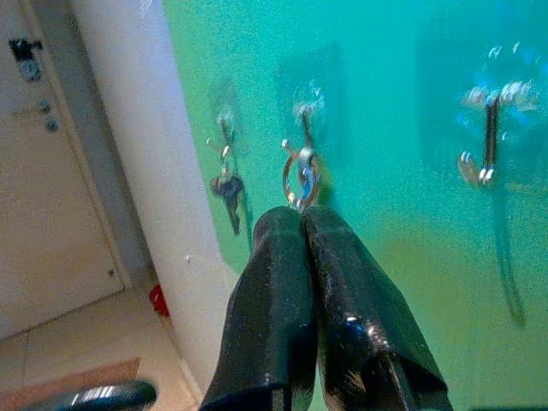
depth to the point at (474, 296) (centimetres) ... 11.9
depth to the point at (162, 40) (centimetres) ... 33.4
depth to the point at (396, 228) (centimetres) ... 14.0
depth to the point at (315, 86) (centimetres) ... 15.6
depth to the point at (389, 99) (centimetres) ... 12.5
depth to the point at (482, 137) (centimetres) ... 10.2
